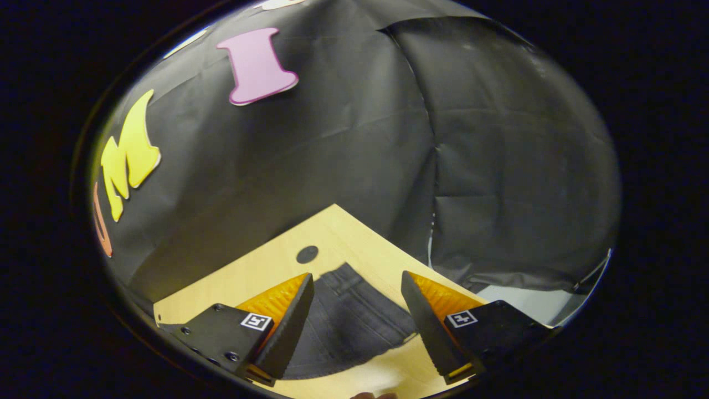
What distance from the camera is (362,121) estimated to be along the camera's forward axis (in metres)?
0.448

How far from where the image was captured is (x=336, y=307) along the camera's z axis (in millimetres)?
211

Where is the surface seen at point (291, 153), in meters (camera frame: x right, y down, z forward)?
(-0.159, -0.139, 0.396)

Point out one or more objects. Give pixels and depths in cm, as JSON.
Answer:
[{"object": "jeans", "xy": [349, 321], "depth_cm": 18.6}]

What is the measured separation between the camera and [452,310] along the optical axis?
74 mm

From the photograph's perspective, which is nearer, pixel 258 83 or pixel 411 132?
pixel 258 83

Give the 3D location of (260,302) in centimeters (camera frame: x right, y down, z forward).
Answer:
(-6.2, 7.3, 8.6)

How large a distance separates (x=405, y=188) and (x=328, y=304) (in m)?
0.449

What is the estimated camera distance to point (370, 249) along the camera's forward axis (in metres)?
0.309

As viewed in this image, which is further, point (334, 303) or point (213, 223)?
point (213, 223)

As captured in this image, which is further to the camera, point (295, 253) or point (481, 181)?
point (481, 181)

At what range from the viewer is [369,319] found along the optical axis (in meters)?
0.183

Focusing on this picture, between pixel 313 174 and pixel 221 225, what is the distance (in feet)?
0.944

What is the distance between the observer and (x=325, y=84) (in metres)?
0.364

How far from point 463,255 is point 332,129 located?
806 mm

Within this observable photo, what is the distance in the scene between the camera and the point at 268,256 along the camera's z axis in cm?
37.4

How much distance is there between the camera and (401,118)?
46.4cm

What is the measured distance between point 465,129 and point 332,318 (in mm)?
640
